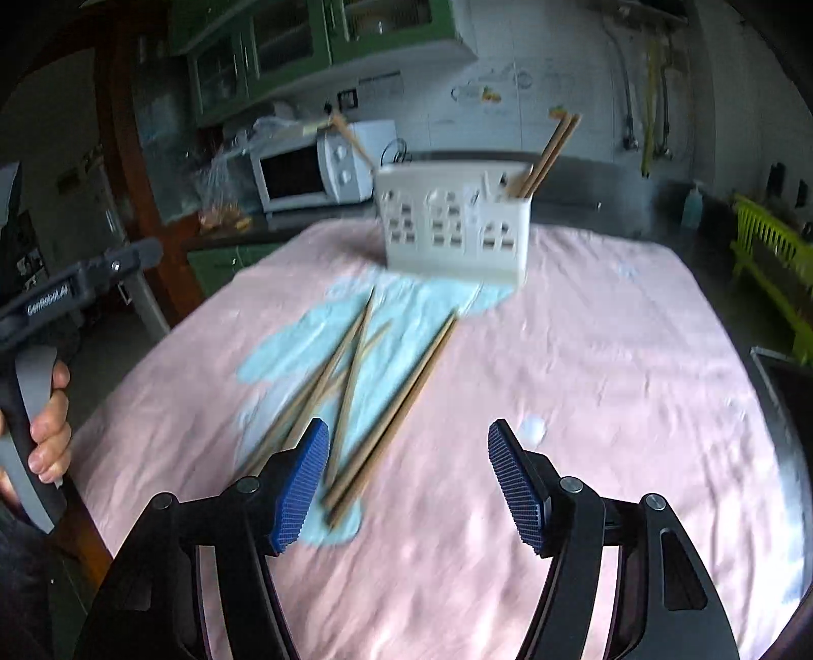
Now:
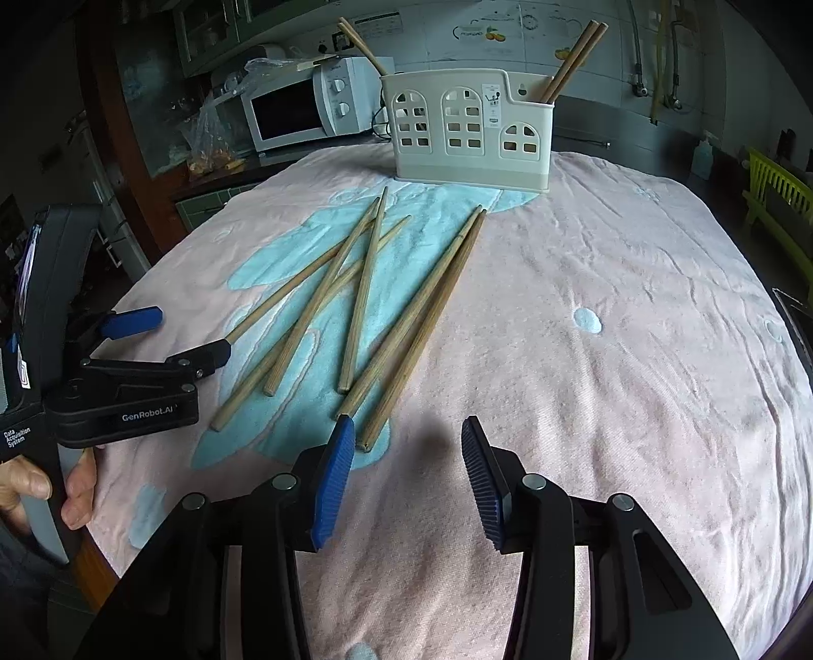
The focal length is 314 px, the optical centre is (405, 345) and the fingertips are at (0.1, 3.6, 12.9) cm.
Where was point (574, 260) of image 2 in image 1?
[533, 366]
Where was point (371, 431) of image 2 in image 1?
[341, 512]
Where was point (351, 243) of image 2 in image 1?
[341, 353]
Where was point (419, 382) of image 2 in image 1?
[385, 482]
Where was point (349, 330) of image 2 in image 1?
[334, 436]
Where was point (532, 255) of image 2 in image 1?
[495, 363]
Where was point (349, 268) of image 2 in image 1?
[338, 376]
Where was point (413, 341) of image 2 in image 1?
[378, 446]
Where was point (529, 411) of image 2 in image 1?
[465, 510]
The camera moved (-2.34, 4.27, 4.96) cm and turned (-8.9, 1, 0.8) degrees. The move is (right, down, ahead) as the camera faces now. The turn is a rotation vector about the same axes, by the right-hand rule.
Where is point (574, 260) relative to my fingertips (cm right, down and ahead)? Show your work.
Match in image 1: (533, 366)
Lens distortion: too large to triangulate
Estimated depth ≈ 21.0 cm
Right of the camera ≈ 13.1 cm
Down from the camera ≈ -6.6 cm
From the fingertips = (right, down, depth) - fingertips = (13.1, -6.6, 21.0) - (0.1, 3.6, 12.9) = (13.0, -10.2, 8.1) cm
Between the fingers? no
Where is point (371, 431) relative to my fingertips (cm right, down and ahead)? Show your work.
Match in image 1: (341, 512)
Lens distortion: too large to triangulate
Estimated depth ≈ 14.1 cm
Right of the camera ≈ -1.6 cm
Down from the camera ≈ 4.0 cm
From the fingertips = (right, down, depth) - fingertips = (-1.6, 4.0, 14.1) - (0.1, 3.6, 12.9) = (-1.7, 0.4, 1.2) cm
Between the fingers? maybe
